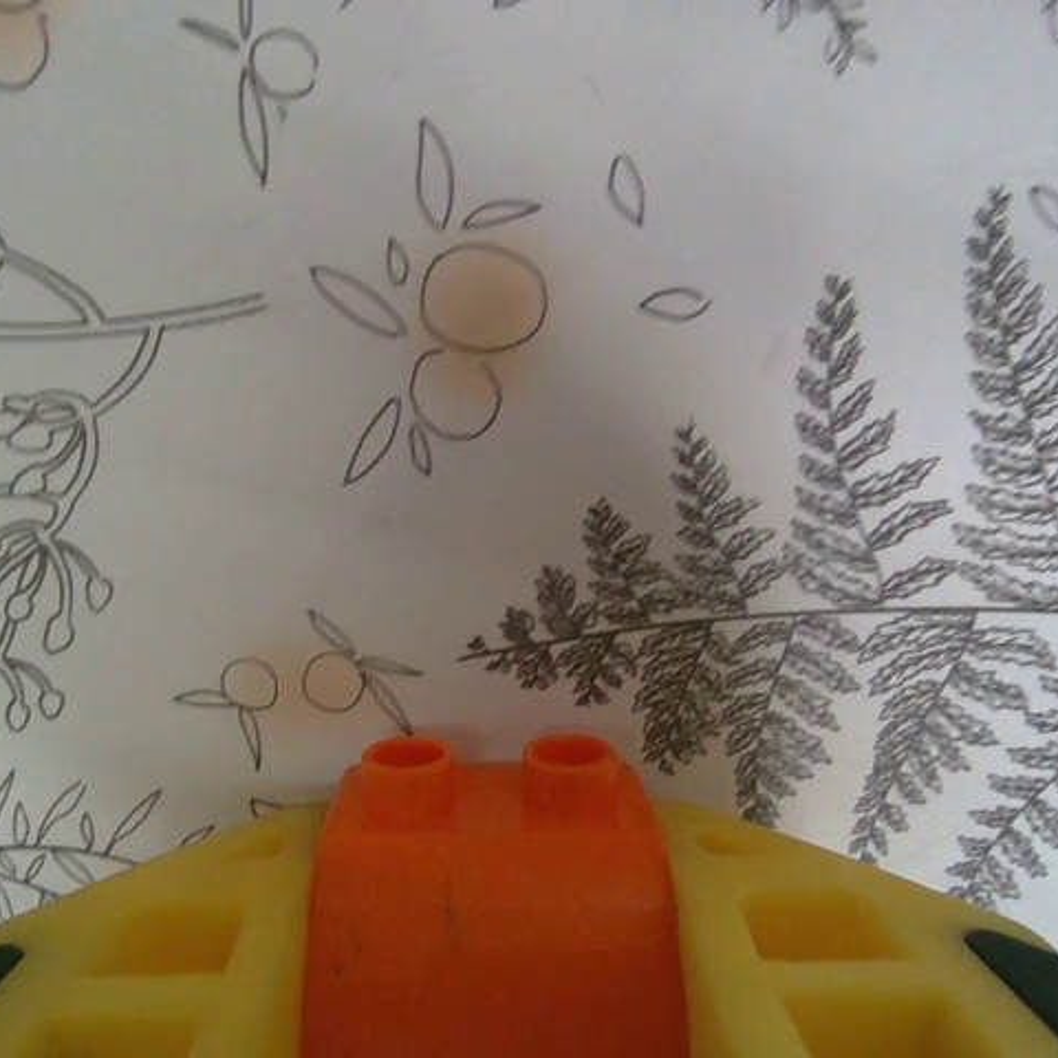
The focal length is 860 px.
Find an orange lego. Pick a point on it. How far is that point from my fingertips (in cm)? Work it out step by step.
Where the fingertips would meet: pixel (491, 844), depth ≈ 9.4 cm
Orange lego: pixel (494, 913), depth ≈ 7.3 cm
Forward = object depth - fingertip depth = 7.3 - 9.4 = -2.1 cm
Right of the fingertips ≈ 0.0 cm
Down from the fingertips ≈ -0.2 cm
Total distance = √(forward² + right² + down²) = √((-2.1)² + 0.0² + (-0.2)²) = 2.1 cm
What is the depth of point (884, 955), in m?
0.062
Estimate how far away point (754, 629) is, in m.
0.092
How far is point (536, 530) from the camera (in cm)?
9.1
